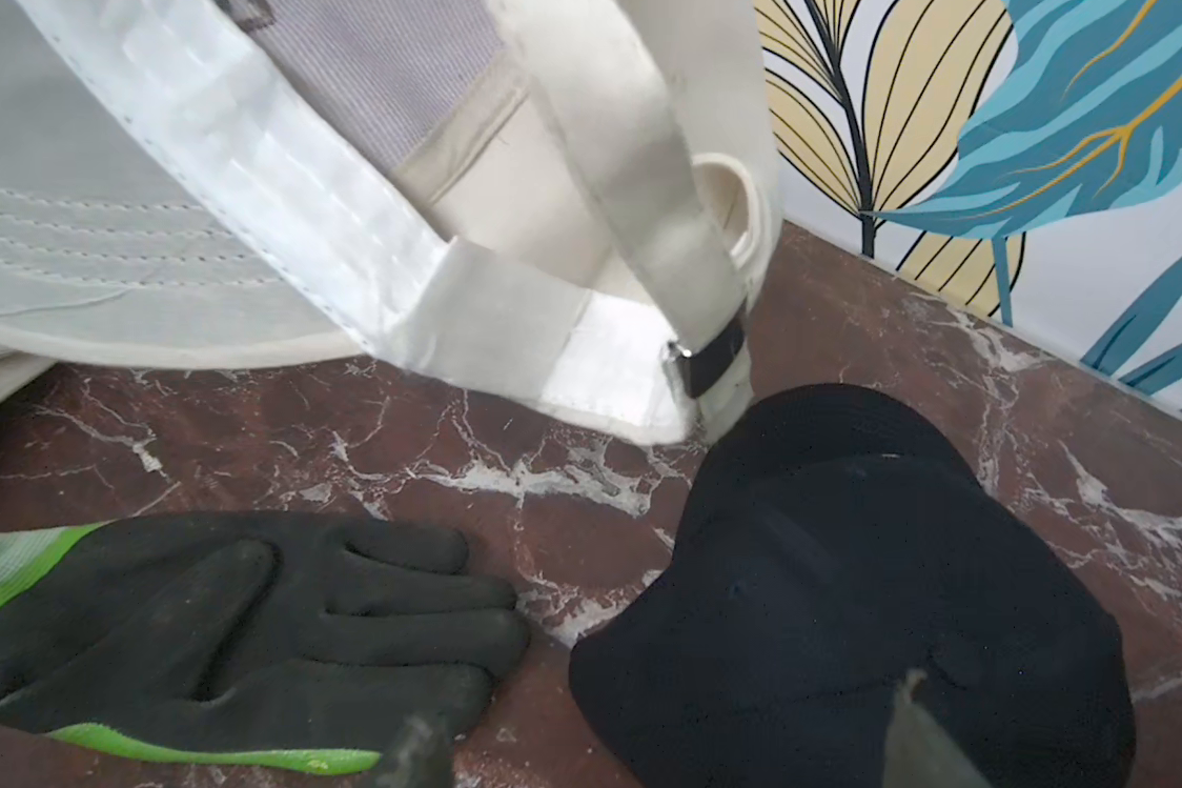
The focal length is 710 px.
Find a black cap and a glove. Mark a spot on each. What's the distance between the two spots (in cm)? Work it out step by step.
Black cap: at (853, 623), depth ≈ 20.9 cm
Glove: at (196, 623), depth ≈ 27.4 cm
Offset across the image ≈ 23.8 cm
Depth offset = 27.4 - 20.9 = 6.5 cm
Total distance = √(offset across the image² + depth offset²) = √(23.8² + 6.5²) = 24.7 cm
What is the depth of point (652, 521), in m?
0.35
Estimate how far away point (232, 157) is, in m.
0.14
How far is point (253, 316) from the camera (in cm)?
16.1
